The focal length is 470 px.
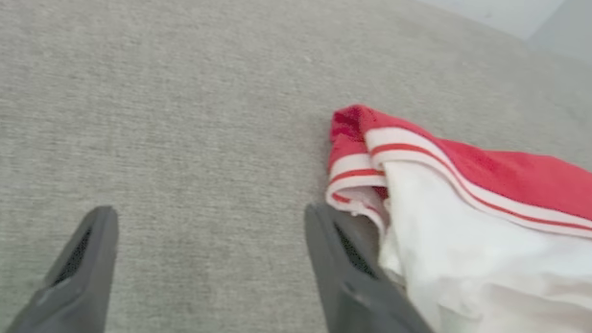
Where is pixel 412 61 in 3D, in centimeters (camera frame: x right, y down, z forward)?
(7.3, -6.8, 31.9)

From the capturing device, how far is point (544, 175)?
0.255m

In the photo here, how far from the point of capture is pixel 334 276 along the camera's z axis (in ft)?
0.284

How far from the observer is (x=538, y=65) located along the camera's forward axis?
17.33 inches

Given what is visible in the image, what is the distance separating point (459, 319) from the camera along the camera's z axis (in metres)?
0.164

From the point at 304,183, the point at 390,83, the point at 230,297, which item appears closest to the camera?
the point at 230,297

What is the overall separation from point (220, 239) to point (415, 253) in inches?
2.73

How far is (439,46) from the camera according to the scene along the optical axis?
360 millimetres

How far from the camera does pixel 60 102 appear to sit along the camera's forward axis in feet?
0.544

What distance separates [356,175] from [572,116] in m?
0.262

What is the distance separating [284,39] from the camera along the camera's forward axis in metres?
0.263

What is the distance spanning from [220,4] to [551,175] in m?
0.193

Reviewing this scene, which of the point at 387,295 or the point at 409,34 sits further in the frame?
the point at 409,34

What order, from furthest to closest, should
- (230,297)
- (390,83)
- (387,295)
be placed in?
(390,83), (230,297), (387,295)

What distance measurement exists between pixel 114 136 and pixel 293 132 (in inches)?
3.16

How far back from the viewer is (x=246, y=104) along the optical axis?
21.3 centimetres

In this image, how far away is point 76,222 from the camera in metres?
0.141

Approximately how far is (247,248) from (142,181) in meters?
0.043

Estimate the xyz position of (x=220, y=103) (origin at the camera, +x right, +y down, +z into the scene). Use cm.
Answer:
(-3.3, -2.8, 20.5)

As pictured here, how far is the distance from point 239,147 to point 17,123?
8.5 cm

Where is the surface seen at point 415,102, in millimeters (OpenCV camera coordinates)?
(67, -37, 283)

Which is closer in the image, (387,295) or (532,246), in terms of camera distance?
(387,295)

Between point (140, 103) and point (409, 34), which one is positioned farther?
point (409, 34)
